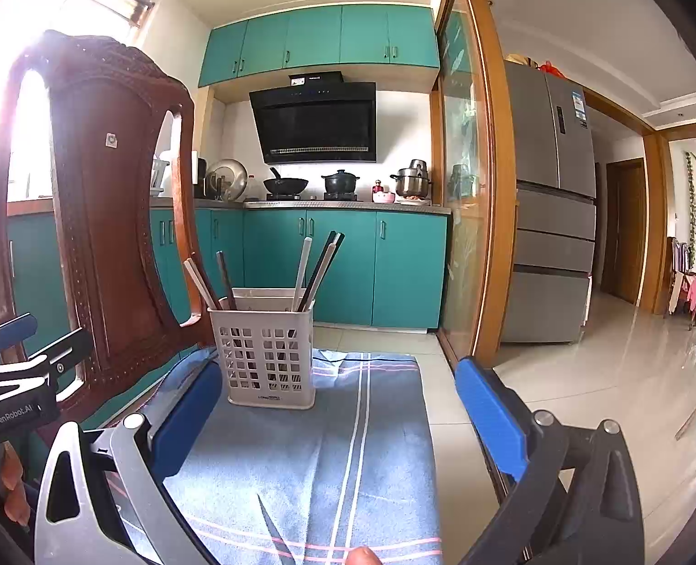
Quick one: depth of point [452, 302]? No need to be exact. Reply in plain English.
Around 149 cm.
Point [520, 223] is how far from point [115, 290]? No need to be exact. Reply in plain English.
Roughly 170 cm.
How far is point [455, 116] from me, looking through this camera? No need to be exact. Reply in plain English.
Roughly 135 cm from the viewpoint.
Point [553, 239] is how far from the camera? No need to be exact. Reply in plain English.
Around 133 cm.
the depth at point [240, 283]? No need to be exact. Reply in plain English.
166 cm or so.
